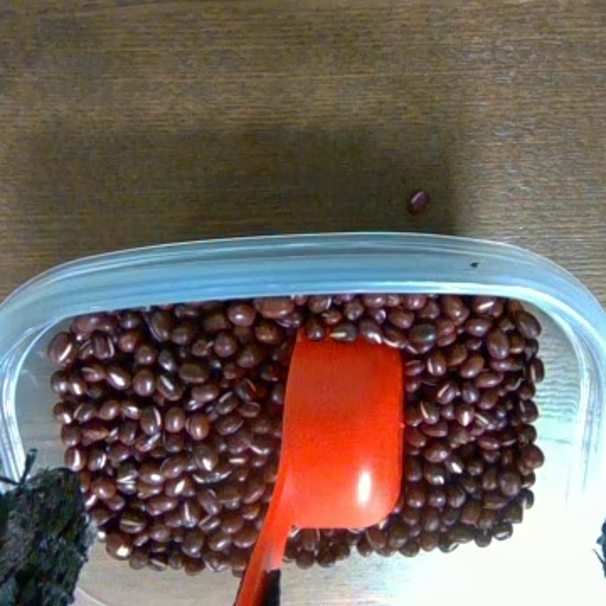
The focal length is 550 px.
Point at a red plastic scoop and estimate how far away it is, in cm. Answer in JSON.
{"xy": [342, 445], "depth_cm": 13.7}
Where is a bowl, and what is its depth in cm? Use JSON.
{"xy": [539, 564], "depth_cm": 24.3}
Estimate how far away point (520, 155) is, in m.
0.18
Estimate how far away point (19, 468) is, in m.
0.14
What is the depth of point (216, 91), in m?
0.17
